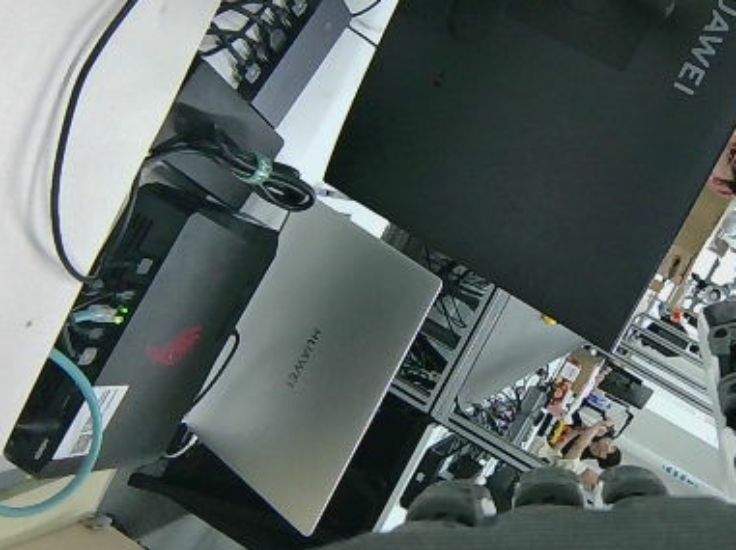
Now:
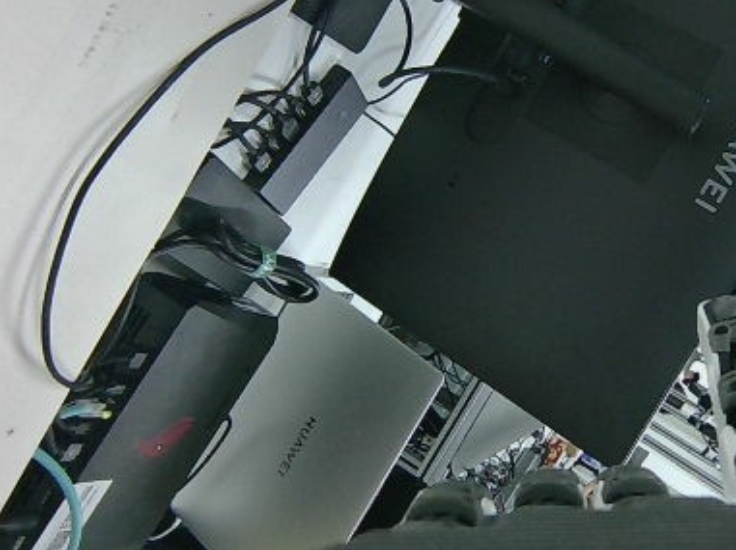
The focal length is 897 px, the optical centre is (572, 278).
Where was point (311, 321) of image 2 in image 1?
[310, 234]
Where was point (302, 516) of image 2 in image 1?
[312, 422]
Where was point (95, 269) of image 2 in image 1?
[98, 162]
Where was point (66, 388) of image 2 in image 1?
[79, 283]
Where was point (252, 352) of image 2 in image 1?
[253, 264]
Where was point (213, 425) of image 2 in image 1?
[221, 337]
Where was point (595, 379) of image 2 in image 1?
[585, 263]
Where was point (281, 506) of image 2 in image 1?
[291, 415]
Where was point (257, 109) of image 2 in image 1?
[244, 18]
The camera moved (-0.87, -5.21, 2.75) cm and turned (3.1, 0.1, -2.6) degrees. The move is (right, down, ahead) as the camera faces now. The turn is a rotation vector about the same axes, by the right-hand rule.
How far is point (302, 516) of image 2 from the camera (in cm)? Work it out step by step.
Same point in image 1: (312, 422)
Lens distortion: small
Corrected for the turn = (312, 422) rotated by (-3.1, -0.1, 2.6) degrees = (300, 460)
Disparity in y = 460 − 516 = -56 px
Pixels from centre = 460 − 278 = 182 px
Depth = (focal length × move down − pixels from centre × move ahead) / disparity = (897 × (-5.21) − 182 × 2.75) / (-56) = (-4673.37 − 500.5) / (-56) = -5173.87 / (-56) = 92.4 cm
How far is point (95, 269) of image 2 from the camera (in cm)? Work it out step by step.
Same point in image 1: (98, 162)
Lens distortion: small
Corrected for the turn = (98, 162) rotated by (-3.1, -0.1, 2.6) degrees = (104, 190)
Disparity in y = 190 − 269 = -79 px
Pixels from centre = 190 − 278 = -88 px
Depth = (focal length × move down − pixels from centre × move ahead) / disparity = (897 × (-5.21) − (-88) × 2.75) / (-79) = (-4673.37 − (-242)) / (-79) = -4431.37 / (-79) = 56.1 cm
